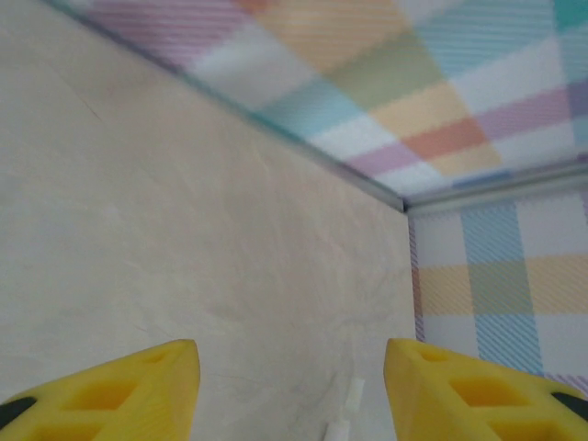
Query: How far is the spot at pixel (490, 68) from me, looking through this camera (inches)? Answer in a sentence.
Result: It's 12.9 in away.
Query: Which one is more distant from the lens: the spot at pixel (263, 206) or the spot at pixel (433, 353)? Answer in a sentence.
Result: The farther one is the spot at pixel (263, 206).
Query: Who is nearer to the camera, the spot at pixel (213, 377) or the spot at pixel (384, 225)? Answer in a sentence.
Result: The spot at pixel (213, 377) is nearer the lens.
